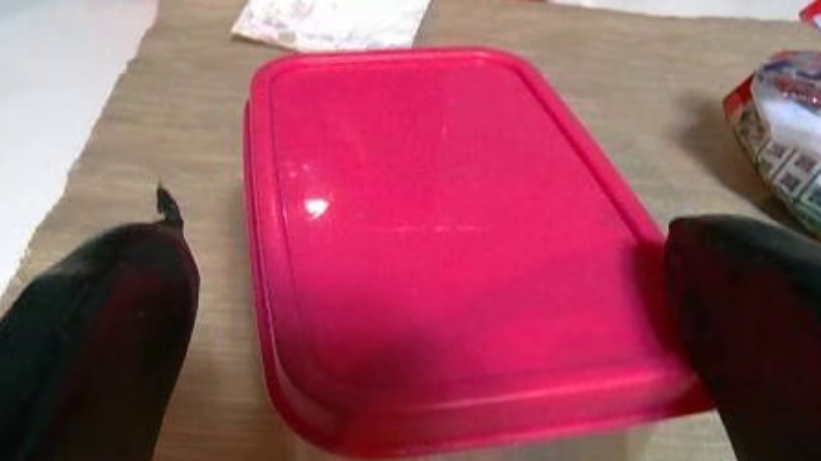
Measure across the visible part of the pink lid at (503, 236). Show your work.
Real span ~ 6.3 cm
Opposite edges: (255, 268), (648, 218)
Span in the image = sqrt((648 - 255)**2 + (268 - 218)**2) = 396 px
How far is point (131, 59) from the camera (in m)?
0.28
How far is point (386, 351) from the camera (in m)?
0.10
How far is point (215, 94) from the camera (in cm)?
26.1
